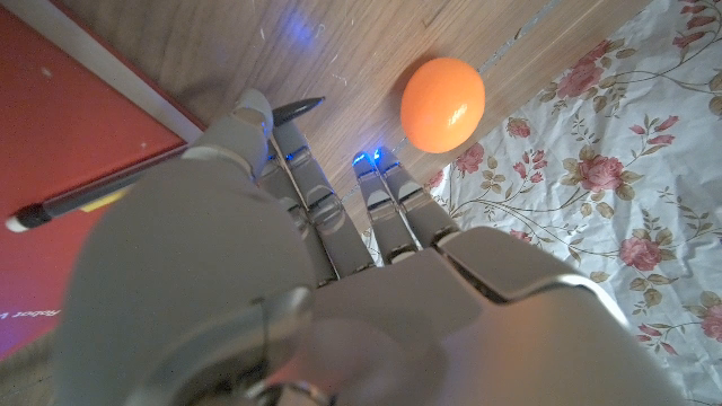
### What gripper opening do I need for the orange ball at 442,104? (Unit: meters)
0.070 meters

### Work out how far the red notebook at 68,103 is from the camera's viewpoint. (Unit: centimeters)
9.0 centimeters

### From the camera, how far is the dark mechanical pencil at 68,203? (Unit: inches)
4.7 inches

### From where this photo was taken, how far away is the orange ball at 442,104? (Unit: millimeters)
208 millimeters

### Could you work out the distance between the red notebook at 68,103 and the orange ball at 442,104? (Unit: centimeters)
21.5 centimeters

